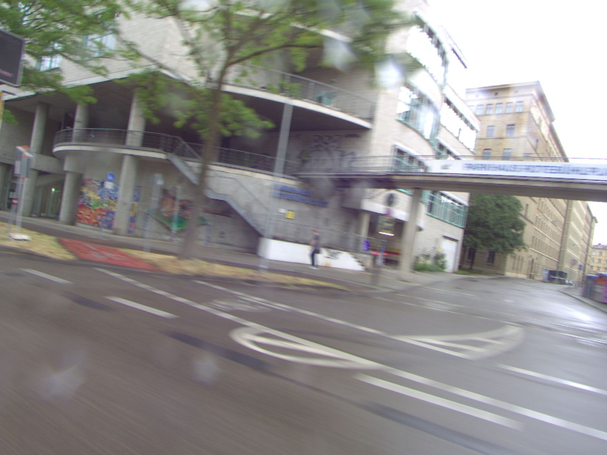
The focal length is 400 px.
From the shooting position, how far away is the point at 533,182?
16.8 m

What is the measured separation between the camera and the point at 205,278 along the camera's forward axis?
11235 millimetres

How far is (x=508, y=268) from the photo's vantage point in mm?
60726

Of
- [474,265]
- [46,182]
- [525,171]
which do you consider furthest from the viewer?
[474,265]

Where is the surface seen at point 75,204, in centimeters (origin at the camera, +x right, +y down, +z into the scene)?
(-1578, -151, 2697)

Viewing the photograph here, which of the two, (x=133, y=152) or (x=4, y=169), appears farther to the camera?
(x=4, y=169)

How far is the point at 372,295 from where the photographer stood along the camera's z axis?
13.4 metres

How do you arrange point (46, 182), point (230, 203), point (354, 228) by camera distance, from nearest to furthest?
point (230, 203)
point (354, 228)
point (46, 182)

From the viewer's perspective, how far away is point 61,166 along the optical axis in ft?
104

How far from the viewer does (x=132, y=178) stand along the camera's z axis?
22.6 m

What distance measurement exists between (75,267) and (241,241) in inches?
517

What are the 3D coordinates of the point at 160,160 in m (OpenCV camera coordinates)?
(-8.01, -3.64, 22.05)

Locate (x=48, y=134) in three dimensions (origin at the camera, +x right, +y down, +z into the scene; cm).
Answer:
(-2397, -840, 3666)

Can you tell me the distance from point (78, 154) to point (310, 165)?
15.3 m

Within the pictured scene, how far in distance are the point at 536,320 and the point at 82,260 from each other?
1427cm

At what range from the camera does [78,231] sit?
21.5 metres

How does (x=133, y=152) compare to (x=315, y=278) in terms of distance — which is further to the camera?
(x=133, y=152)

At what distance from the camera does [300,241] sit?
23008 mm

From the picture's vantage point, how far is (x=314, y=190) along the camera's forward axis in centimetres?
2427

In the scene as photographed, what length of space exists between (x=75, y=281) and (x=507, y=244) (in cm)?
5036

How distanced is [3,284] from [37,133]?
2922 centimetres

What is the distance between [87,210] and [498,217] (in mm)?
44773

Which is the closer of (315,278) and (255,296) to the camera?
(255,296)
